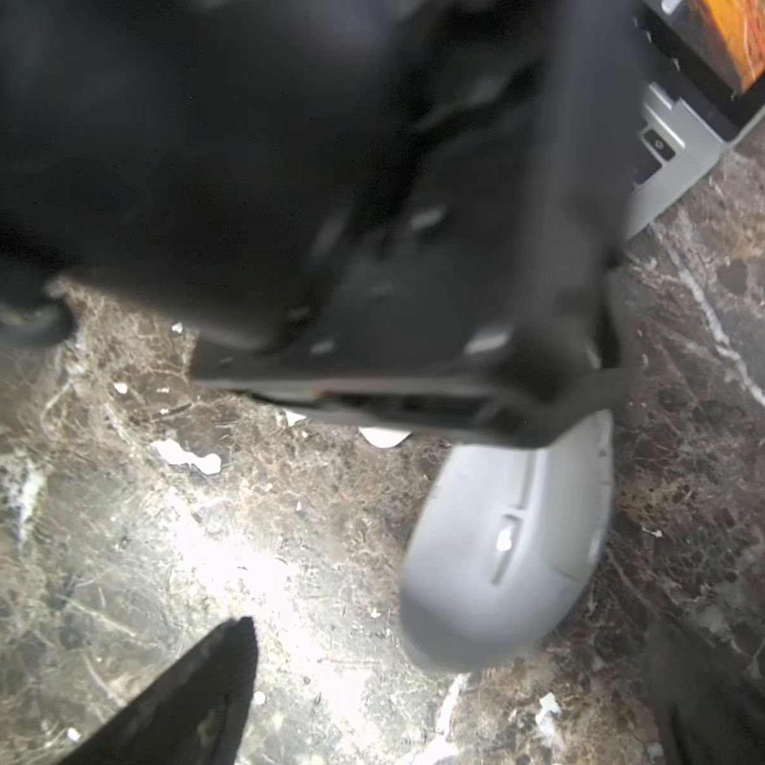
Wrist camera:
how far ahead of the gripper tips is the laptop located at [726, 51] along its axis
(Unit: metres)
About 0.169 m, forward only.
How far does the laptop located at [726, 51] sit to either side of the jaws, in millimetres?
Roughly 121 mm to the right.
